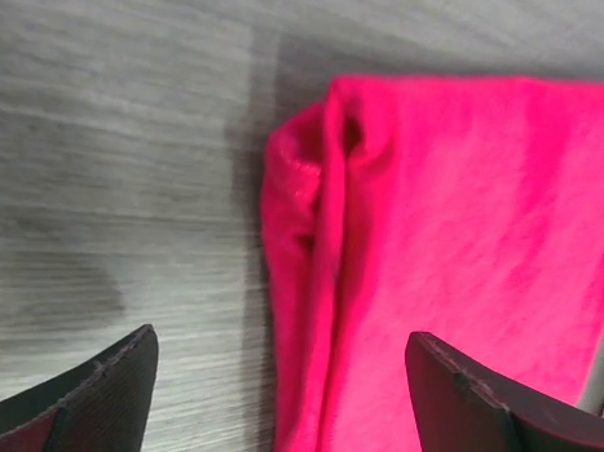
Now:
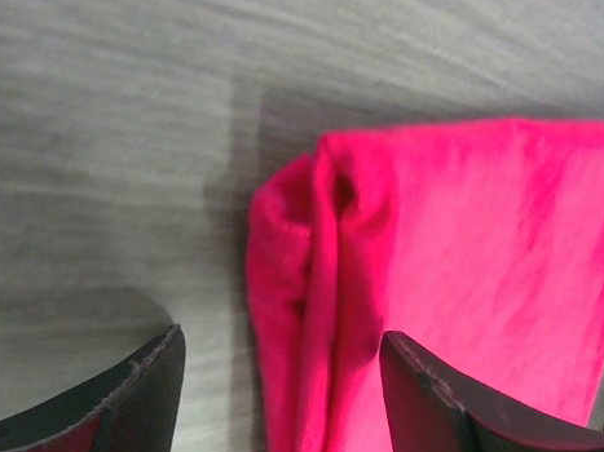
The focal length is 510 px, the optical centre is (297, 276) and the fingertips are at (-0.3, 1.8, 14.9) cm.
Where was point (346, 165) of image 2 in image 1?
[354, 109]
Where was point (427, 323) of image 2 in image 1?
[428, 269]
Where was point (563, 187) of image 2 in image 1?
[567, 147]
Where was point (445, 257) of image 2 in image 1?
[447, 206]
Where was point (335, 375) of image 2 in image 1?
[340, 307]
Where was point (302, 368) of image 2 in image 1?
[309, 298]
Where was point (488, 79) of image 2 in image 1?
[498, 38]
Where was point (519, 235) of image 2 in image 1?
[521, 191]
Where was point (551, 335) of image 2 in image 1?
[551, 293]
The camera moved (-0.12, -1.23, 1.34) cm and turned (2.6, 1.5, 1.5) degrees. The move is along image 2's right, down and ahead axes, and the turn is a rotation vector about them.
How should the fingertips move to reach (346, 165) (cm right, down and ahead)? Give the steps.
In image 1: (354, 109)
Lens distortion: small
Corrected for the turn = (354, 109) rotated by (-2.6, -1.5, -1.5) degrees = (336, 133)
Disparity in y = 133 - 165 = -32 px
Pixels from centre = 133 - 276 = -143 px
Depth = (focal length * move down - pixels from centre * move ahead) / disparity = (510 * (-1.23) - (-143) * 1.34) / (-32) = (-627.3 - (-191.62)) / (-32) = -435.68 / (-32) = 13.6 cm
Right of the camera = (x - centre x) * depth / focal length = (346 - 297) * 13.6 / 510 = 1.3 cm
Down from the camera = (y - centre y) * depth / focal length = (165 - 276) * 13.6 / 510 = -3.0 cm
Offset = (right, down, depth) - fingertips = (1.3, -3.0, 13.6) - (-0.3, 1.8, 14.9) = (1.6, -4.8, -1.3) cm
Is that point where the fingertips would close? no
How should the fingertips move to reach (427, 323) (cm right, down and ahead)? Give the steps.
In image 1: (428, 269)
Lens distortion: small
Corrected for the turn = (428, 269) rotated by (-2.6, -1.5, -1.5) degrees = (414, 289)
Disparity in y = 289 - 323 = -34 px
Pixels from centre = 289 - 276 = 13 px
Depth = (focal length * move down - pixels from centre * move ahead) / disparity = (510 * (-1.23) - 13 * 1.34) / (-34) = (-627.3 - 17.42) / (-34) = -644.72 / (-34) = 19.0 cm
Right of the camera = (x - centre x) * depth / focal length = (427 - 297) * 19.0 / 510 = 4.8 cm
Down from the camera = (y - centre y) * depth / focal length = (323 - 276) * 19.0 / 510 = 1.8 cm
Offset = (right, down, depth) - fingertips = (4.8, 1.8, 19.0) - (-0.3, 1.8, 14.9) = (5.1, 0.0, 4.1) cm
Is that point where the fingertips would close? no
